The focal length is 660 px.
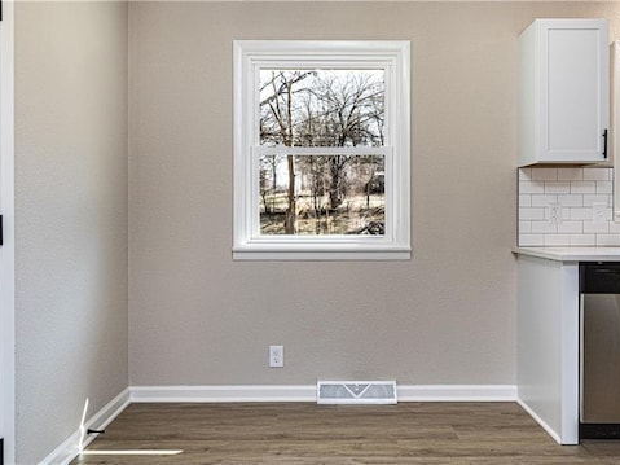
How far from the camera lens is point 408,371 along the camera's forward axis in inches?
150

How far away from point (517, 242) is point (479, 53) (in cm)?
112

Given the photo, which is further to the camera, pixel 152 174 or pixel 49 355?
pixel 152 174

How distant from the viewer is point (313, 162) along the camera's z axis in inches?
155

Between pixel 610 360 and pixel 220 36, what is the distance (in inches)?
106

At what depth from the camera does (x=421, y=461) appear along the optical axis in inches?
112

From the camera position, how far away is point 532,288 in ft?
11.4

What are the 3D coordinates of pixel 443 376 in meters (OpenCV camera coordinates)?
(0.78, 0.84, 3.80)

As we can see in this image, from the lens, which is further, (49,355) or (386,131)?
(386,131)

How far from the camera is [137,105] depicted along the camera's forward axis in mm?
3856

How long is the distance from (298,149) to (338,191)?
34cm

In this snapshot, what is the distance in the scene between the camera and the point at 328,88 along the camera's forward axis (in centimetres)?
392

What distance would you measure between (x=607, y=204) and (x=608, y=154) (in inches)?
11.4

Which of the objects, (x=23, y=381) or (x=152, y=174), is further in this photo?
(x=152, y=174)

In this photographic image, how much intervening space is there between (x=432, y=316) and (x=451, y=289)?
190mm

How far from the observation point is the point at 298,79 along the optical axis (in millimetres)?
3924

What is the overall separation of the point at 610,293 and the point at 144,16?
292cm

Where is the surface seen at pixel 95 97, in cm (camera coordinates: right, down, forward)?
(-106, -67, 332)

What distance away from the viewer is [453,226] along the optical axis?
150 inches

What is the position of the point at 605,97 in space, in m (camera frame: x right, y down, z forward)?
(1.54, -0.70, 3.36)

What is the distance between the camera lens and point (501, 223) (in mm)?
3785
